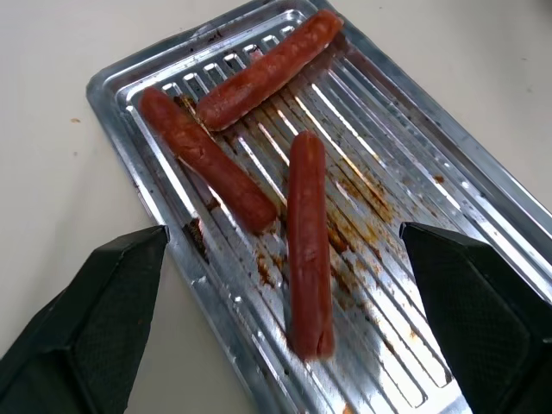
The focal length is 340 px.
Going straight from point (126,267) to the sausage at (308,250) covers 79 millimeters.
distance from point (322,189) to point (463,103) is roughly 101 millimeters
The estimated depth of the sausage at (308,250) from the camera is 136 millimeters.
